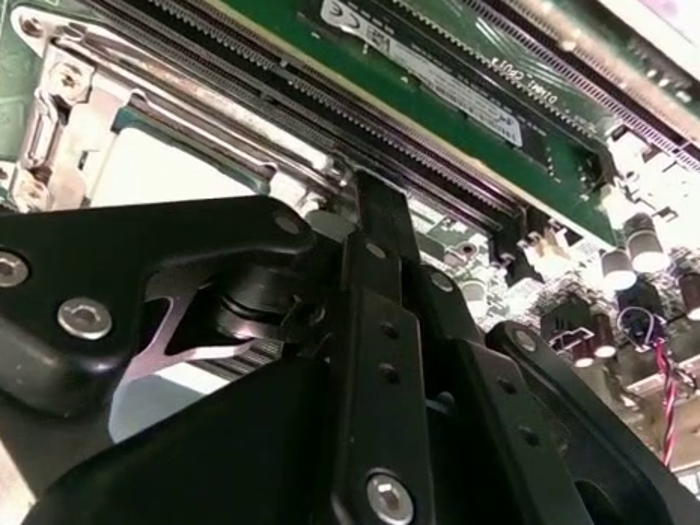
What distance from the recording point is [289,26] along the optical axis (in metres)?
0.10

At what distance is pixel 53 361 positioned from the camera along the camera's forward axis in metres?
0.07

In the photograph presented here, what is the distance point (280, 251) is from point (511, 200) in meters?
0.07

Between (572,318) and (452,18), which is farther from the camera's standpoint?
(572,318)

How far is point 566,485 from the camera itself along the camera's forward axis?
0.253 feet

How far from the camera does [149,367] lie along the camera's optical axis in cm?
9.6

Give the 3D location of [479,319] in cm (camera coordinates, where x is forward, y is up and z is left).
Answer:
(19.4, -1.8, -4.1)

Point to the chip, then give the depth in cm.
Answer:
(172, 173), 15.4 cm

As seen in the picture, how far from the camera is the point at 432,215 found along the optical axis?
165mm

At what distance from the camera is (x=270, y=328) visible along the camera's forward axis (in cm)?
10.9

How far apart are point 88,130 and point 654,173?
14.0 centimetres

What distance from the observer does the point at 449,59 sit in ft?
0.40

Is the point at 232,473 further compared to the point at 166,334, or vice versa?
the point at 166,334

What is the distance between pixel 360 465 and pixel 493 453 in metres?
0.02

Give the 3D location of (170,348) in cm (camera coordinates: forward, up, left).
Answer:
(10.1, -1.5, 3.1)

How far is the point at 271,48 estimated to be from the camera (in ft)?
0.42

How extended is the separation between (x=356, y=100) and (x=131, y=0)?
0.173ft

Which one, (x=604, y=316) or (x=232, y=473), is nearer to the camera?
(x=232, y=473)
